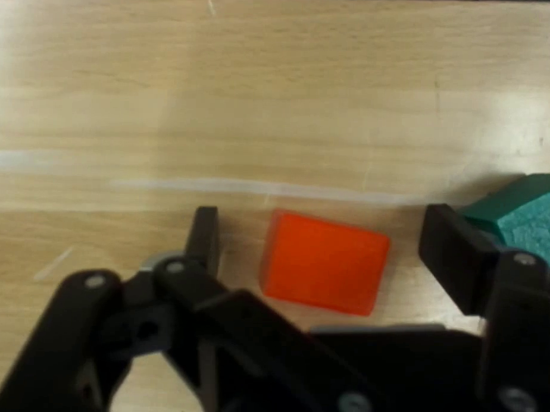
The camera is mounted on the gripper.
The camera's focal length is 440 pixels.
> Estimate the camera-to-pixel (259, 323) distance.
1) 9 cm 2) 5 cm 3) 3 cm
1
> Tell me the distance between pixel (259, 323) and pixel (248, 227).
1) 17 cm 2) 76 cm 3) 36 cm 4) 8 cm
4
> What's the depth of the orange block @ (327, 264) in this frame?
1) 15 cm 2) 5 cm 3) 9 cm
1
